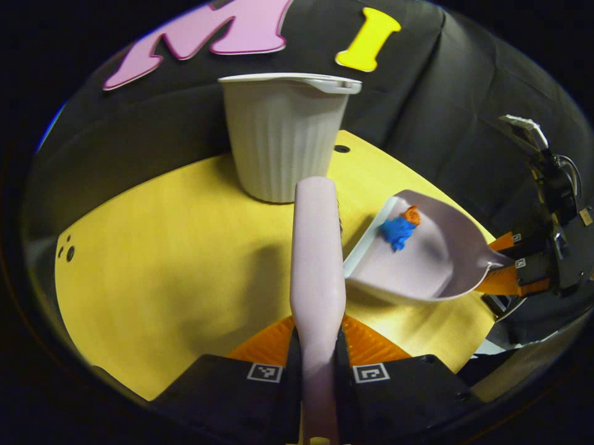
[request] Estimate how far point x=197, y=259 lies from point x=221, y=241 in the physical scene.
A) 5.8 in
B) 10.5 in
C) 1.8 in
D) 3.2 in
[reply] C
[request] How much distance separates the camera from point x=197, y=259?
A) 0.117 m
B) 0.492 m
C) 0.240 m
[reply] C
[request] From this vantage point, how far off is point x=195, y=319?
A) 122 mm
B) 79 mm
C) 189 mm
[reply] C
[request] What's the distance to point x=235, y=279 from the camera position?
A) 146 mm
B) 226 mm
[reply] B
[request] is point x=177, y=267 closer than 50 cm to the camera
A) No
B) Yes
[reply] B
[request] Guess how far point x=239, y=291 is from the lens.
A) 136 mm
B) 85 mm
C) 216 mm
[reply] C
